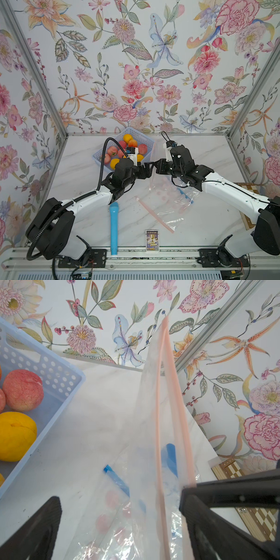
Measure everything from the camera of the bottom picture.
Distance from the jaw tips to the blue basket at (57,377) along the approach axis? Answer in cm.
25.0 centimeters
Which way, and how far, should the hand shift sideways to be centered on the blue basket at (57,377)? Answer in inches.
Left 5.2 inches
